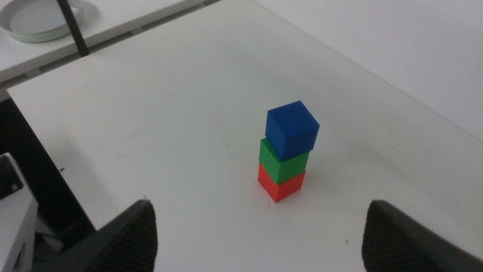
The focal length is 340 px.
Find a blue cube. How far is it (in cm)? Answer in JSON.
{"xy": [292, 125], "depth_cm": 42.4}
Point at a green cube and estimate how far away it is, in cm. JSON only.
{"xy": [282, 169], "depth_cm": 46.8}
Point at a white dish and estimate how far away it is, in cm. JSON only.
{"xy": [32, 21], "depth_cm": 78.9}
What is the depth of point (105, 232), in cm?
9.1
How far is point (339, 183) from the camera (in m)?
0.56
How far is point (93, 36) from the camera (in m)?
0.77
